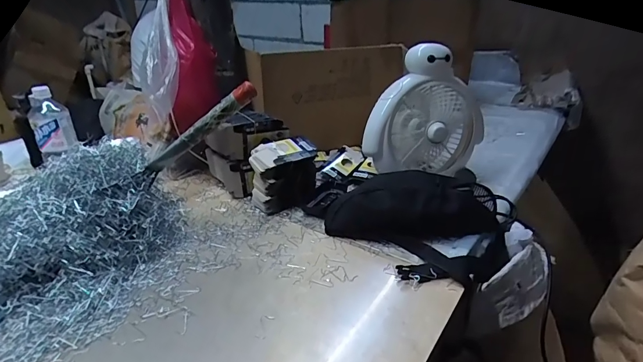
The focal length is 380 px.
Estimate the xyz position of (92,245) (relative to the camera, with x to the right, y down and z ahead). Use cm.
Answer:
(-32.1, 9.0, 52.7)

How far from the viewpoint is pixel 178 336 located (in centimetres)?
45.2

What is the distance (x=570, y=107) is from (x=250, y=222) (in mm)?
1163

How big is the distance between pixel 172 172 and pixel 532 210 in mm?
1068

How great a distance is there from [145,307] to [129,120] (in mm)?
591

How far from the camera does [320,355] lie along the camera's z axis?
0.426 m

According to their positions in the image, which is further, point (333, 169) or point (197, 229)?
point (333, 169)

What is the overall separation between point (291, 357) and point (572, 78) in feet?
4.592

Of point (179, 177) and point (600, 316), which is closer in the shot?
point (179, 177)

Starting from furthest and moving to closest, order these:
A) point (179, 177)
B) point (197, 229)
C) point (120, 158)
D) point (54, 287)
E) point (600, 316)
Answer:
point (600, 316)
point (179, 177)
point (197, 229)
point (120, 158)
point (54, 287)

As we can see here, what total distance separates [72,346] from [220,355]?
176mm

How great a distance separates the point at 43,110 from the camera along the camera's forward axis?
796 mm

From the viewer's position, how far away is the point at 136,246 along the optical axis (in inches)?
22.24

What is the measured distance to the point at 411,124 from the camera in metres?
0.750

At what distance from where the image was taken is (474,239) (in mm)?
592

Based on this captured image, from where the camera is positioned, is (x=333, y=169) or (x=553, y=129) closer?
(x=333, y=169)

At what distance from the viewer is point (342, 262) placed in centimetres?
56.9

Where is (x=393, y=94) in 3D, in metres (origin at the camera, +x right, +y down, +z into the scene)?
(0.134, -0.161, 0.701)

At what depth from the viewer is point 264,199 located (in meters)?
0.688

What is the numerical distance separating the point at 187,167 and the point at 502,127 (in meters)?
0.905

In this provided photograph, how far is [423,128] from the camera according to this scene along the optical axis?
734 millimetres

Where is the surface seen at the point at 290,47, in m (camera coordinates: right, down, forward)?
(-0.186, -0.813, 2.285)

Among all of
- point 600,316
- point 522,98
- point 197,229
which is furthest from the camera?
point 522,98
